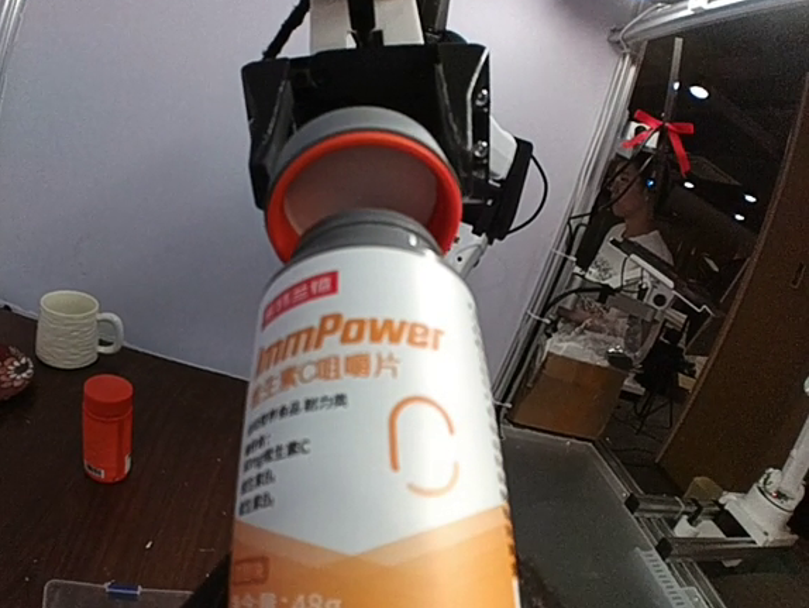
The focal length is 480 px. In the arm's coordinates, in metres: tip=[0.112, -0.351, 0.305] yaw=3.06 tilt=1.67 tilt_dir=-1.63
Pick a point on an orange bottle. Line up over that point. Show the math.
Orange bottle: at (109, 394)
Spot straight below the gripper: (375, 578)
Offset right in the image ≈ -0.218 m
Offset up in the image ≈ 0.296 m
Image right, in the arm's axes = (cos(yaw), sin(yaw)) = (cos(3.06), sin(3.06)) = (-0.997, 0.082)
Image up, in the arm's axes = (-sin(yaw), cos(yaw)) = (-0.082, -0.997)
Move = offset right × image right + offset up × image up = -0.218 × (-0.997, 0.082) + 0.296 × (-0.082, -0.997) = (0.193, -0.313) m
New position = tip + move = (0.112, -0.351) + (0.193, -0.313) = (0.305, -0.664) m
Distance to move = √(0.193² + (-0.313)²) = 0.368 m
Lined up already (within 0.02 m)? 0.368 ≥ 0.02, so no
